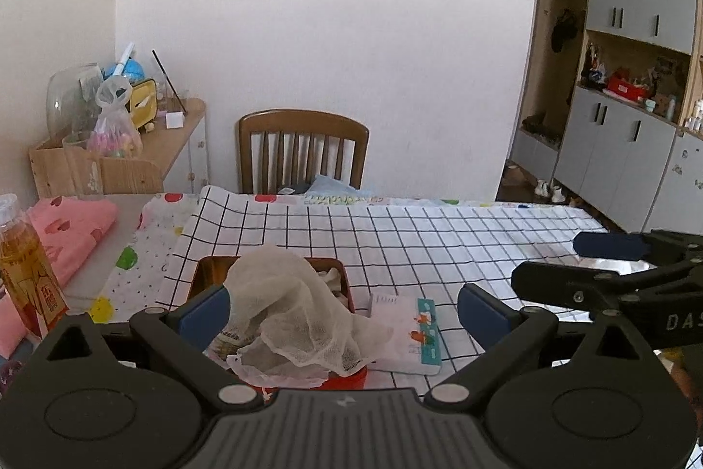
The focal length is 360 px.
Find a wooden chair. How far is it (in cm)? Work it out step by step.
Location: (302, 151)
Endpoints: (238, 152), (367, 148)
Size in pixels = √((367 - 238)² + (152 - 148)²) = 129 px
Actual size ≈ 45.5 cm
Depth = focal length × actual size / size in pixels = 360 × 45.5 / 129 = 127.0 cm
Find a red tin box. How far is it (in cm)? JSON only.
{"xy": [343, 380], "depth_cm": 29.2}
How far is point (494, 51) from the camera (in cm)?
129.8
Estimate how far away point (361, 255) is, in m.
0.567
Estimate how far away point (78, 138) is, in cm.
61.3
